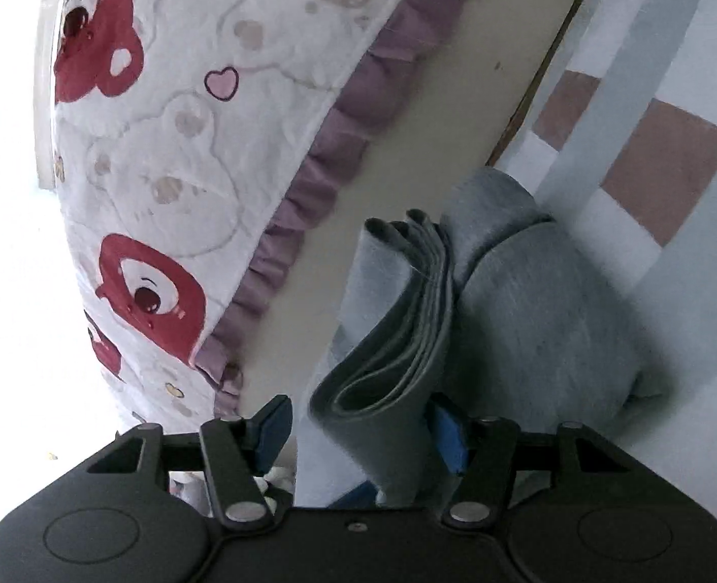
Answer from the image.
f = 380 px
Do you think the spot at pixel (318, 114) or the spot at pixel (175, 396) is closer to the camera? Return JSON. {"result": "spot at pixel (318, 114)"}
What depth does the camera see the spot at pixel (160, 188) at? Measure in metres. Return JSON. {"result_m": 0.396}
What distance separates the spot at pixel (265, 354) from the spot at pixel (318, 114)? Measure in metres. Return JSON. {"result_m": 0.364}
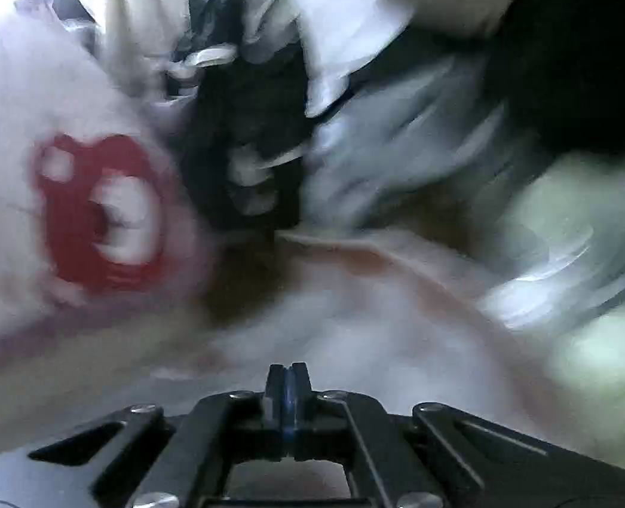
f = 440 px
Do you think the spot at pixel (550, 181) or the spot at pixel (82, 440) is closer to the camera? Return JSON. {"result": "spot at pixel (82, 440)"}
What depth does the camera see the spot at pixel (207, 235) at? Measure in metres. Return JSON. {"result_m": 0.575}
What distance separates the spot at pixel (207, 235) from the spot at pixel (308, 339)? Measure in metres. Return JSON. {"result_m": 0.192}
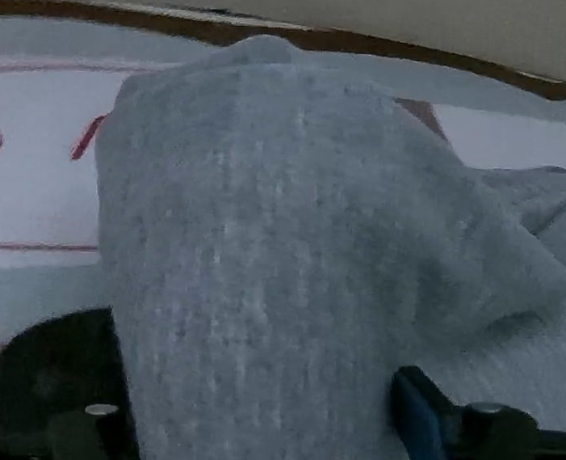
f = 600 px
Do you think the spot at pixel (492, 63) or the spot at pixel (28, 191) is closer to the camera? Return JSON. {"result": "spot at pixel (28, 191)"}
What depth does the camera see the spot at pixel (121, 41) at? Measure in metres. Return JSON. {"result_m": 0.267}
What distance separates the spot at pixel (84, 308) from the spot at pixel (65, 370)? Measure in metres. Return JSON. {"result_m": 0.023}
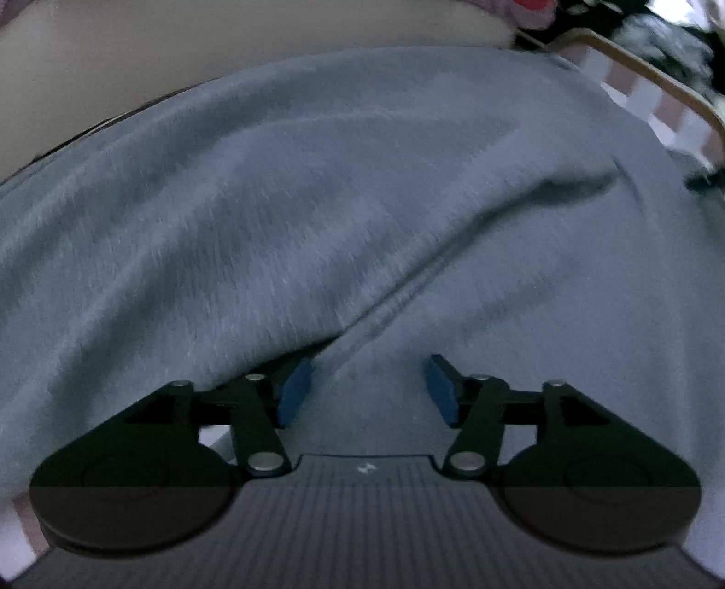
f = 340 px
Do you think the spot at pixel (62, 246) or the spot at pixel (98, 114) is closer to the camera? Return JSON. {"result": "spot at pixel (62, 246)"}
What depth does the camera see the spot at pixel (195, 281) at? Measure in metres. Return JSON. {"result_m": 0.162}
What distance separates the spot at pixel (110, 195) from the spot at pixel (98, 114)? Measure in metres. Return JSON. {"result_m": 0.172}
